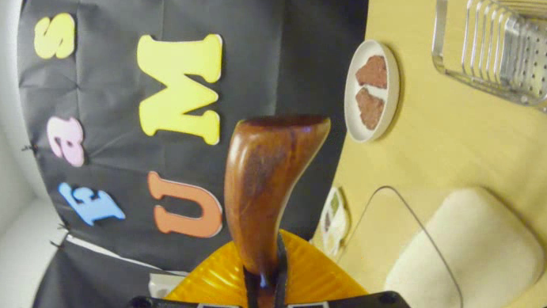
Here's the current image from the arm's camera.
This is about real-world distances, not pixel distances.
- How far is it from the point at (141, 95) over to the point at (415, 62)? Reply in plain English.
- The point at (415, 62) lies at a distance from the point at (141, 95) of about 0.779m.
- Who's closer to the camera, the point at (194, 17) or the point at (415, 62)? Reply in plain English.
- Out of the point at (194, 17) and the point at (415, 62), closest to the camera is the point at (415, 62).
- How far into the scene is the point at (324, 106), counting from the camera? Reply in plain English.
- From the viewpoint of this photo, the point at (324, 106) is 0.689m away.
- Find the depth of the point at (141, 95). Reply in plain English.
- The point at (141, 95) sits 0.734m from the camera.
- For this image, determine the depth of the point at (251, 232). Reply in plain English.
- The point at (251, 232) lies at roughly 0.092m from the camera.
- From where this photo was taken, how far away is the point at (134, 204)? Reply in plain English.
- The distance from the camera to the point at (134, 204) is 0.889m.
